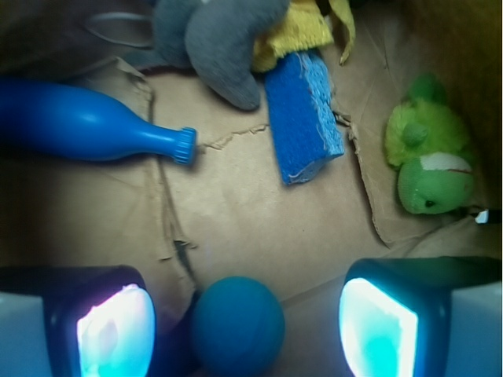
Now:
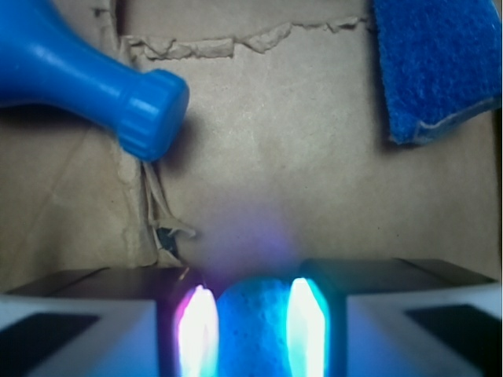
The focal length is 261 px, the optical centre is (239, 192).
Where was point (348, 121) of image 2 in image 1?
[266, 176]
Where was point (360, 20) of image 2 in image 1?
[266, 125]
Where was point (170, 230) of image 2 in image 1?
[182, 242]
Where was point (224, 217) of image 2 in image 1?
[210, 231]
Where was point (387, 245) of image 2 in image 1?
[297, 236]
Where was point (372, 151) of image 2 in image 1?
[281, 189]
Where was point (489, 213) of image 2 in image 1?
[358, 212]
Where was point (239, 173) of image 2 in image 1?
[215, 208]
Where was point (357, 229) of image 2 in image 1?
[279, 229]
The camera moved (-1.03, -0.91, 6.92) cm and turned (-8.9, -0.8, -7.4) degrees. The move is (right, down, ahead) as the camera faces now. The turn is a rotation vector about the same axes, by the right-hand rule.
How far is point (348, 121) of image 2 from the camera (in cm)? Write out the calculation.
In image 1: (266, 176)
Lens distortion: small
With the camera's turn undone = (266, 176) rotated by (8.9, 0.8, 7.4) degrees = (275, 139)
Shift in x = 275 - 348 = -73 px
Pixels from centre = 275 - 239 = 36 px
Depth = (focal length · move right - pixels from centre · move ahead) / shift = (261 · (-1.03) - 36 · 6.92) / (-73) = (-268.83 - 249.12) / (-73) = -517.95 / (-73) = 7.1 cm
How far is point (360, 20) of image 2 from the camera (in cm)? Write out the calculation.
In image 1: (266, 125)
Lens distortion: too large to triangulate
Depth by eye ≈ 6.9 cm
